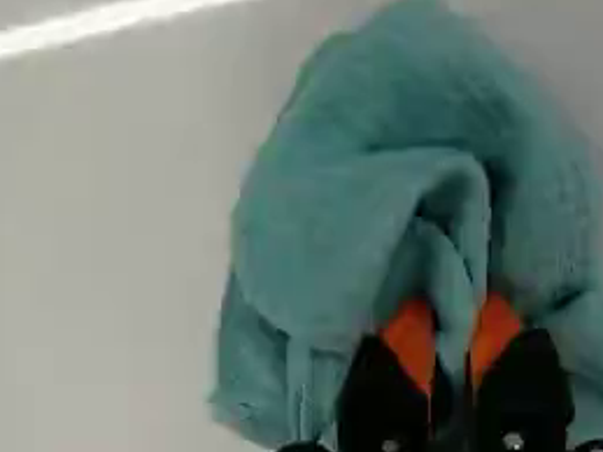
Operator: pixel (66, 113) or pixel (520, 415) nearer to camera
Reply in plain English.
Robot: It's pixel (520, 415).
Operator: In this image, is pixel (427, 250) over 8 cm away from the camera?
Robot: Yes.
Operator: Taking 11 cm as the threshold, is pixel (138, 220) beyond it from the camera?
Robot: Yes.
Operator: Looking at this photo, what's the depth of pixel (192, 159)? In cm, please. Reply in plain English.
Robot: Around 24.6 cm.
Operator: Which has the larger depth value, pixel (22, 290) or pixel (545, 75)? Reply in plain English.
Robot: The farther one is pixel (22, 290).
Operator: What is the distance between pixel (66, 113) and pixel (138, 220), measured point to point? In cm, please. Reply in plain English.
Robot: 5.5 cm or so.
